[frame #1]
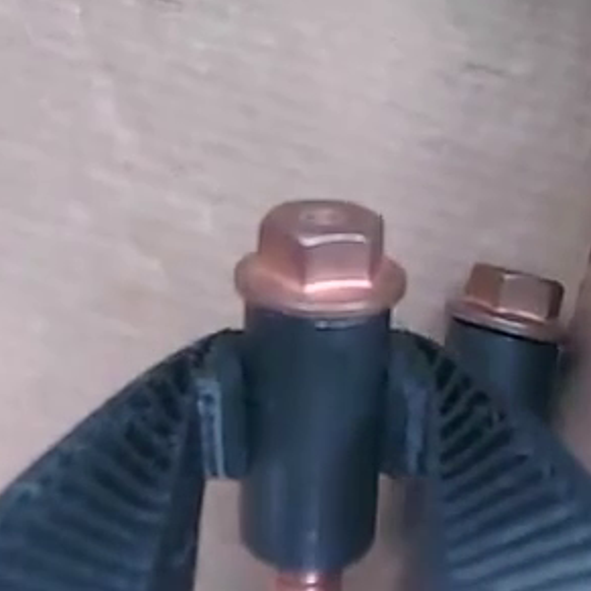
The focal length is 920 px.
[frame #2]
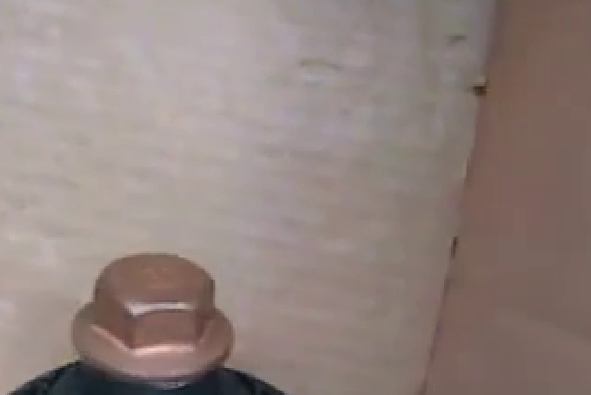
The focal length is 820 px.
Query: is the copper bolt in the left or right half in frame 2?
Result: Left.
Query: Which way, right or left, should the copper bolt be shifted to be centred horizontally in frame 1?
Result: Left.
